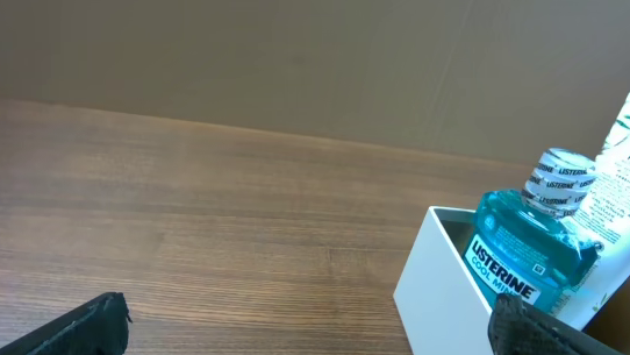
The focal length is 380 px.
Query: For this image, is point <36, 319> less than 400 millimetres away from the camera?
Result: Yes.
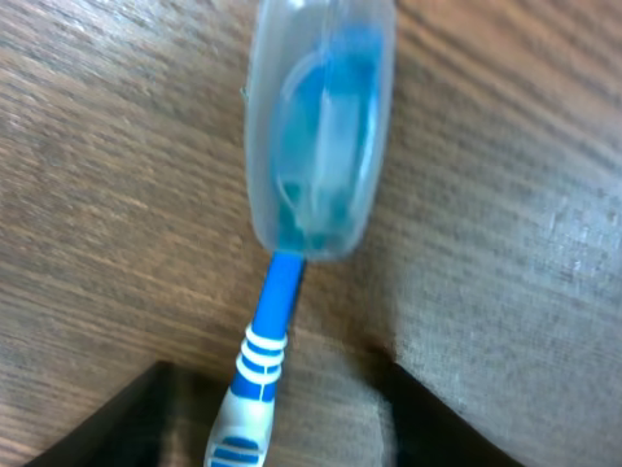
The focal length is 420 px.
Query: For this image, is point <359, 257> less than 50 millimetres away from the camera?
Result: No.
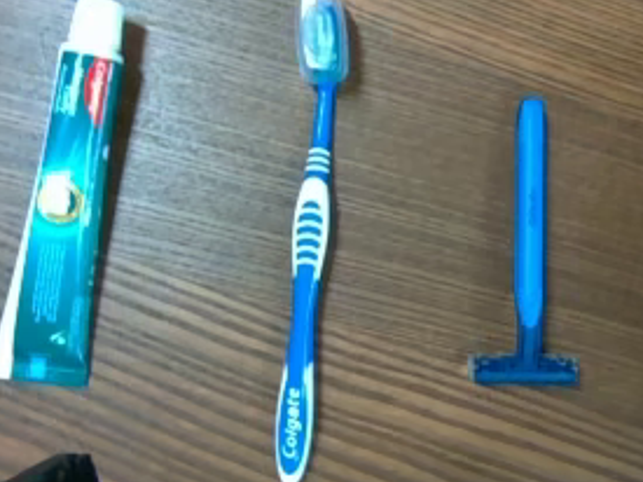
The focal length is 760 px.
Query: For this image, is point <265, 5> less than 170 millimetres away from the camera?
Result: No.
